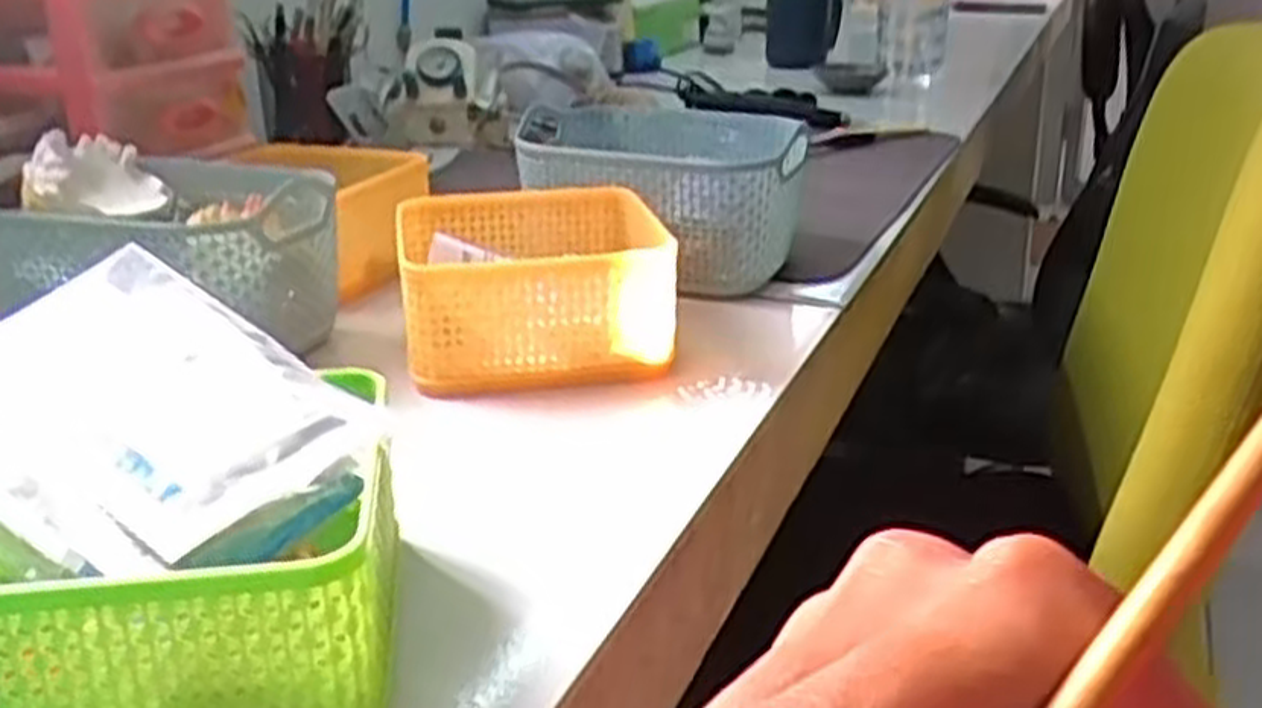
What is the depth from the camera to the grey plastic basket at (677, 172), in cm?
69.9
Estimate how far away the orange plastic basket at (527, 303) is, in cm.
59.3
